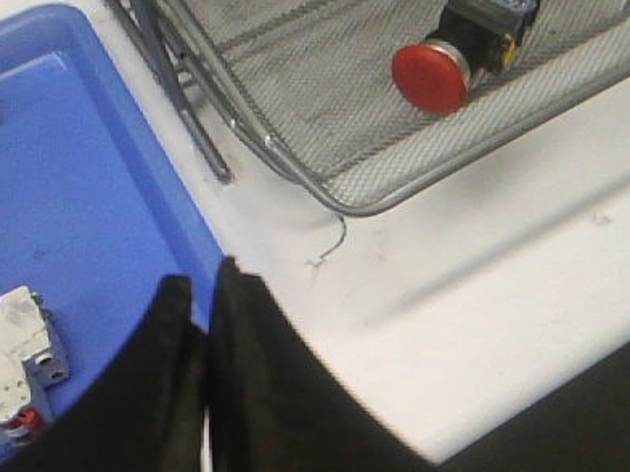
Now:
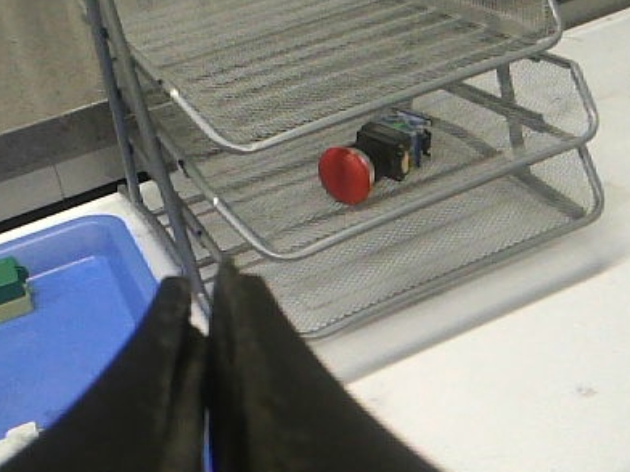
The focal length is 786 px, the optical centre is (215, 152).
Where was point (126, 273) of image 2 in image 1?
[94, 77]
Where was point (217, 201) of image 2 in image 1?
[209, 45]
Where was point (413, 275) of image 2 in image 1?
hidden
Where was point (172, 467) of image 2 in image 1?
on the gripper
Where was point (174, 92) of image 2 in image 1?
out of view
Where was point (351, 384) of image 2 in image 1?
[354, 214]
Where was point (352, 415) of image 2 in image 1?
on the gripper
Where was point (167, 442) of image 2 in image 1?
on the gripper
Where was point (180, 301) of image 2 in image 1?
on the gripper
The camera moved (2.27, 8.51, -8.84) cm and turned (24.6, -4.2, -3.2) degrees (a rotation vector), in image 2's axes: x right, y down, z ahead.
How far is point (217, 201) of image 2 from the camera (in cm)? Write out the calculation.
In image 1: (209, 45)
Lens distortion: small
Without the rotation = (209, 45) rotated by (-24.6, 4.2, 3.2) degrees = (265, 392)
Shift in y = 392 - 201 = 191 px
Pixels from centre = 392 - 152 = 240 px
Depth = (focal length * move down - pixels from centre * move ahead) / shift = (786 * 8.51 - 240 * (-8.84)) / 191 = (6688.86 - (-2121.6)) / 191 = 8810.46 / 191 = 46.1 cm
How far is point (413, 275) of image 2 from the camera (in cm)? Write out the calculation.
In image 1: hidden, so can't triangulate
Depth by eye ≈ 54.8 cm
